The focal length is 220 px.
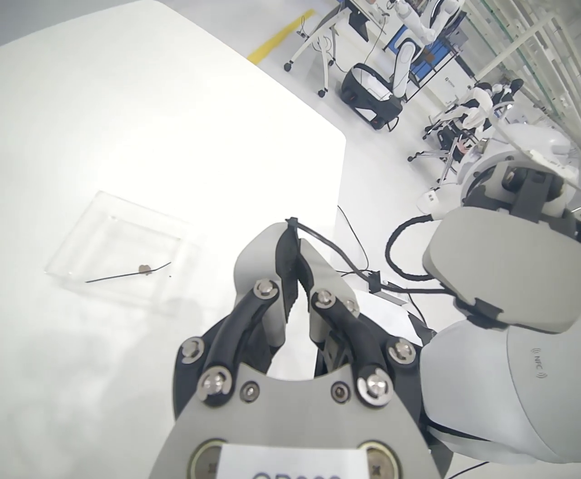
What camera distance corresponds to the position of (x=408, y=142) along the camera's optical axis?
285.9 centimetres

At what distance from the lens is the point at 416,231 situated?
81.51 inches

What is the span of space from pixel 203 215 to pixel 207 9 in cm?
267.2

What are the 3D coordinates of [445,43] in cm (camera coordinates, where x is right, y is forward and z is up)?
(279.4, 372.7, 368.3)

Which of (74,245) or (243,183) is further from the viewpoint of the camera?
(243,183)

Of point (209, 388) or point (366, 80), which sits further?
point (366, 80)

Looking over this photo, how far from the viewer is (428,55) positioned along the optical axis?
3.606m

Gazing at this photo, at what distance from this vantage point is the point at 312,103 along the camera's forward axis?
2.045 meters

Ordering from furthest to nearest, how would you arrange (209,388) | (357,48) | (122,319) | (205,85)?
(357,48), (205,85), (122,319), (209,388)

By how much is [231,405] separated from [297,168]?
0.447 m

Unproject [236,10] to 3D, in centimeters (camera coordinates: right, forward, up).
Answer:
(-62.2, 210.0, 238.7)

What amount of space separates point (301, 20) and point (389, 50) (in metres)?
2.204

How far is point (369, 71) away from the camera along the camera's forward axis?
2193 mm

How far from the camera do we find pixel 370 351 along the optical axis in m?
0.067

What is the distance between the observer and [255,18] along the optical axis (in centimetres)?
223.4

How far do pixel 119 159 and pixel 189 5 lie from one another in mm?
2517

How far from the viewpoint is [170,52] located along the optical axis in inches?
15.99
